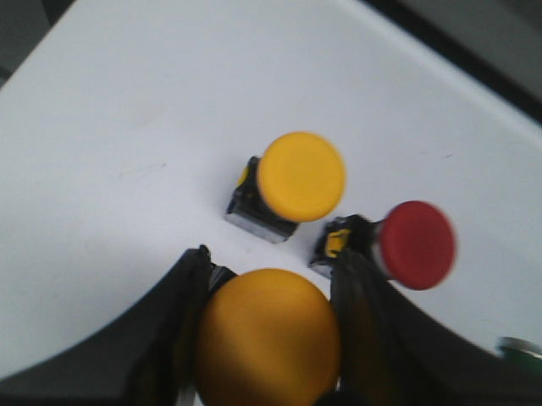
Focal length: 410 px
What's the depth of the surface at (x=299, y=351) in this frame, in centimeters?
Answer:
I'd say 10.2 cm.
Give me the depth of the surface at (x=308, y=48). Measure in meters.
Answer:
Approximately 0.271 m.
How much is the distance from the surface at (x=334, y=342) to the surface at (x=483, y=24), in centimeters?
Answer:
Around 25.6 cm.
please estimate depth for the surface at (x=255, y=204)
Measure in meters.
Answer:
I'd estimate 0.195 m.
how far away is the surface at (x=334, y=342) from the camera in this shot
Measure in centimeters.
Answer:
10.7 cm, roughly.
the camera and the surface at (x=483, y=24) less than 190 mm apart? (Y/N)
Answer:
N
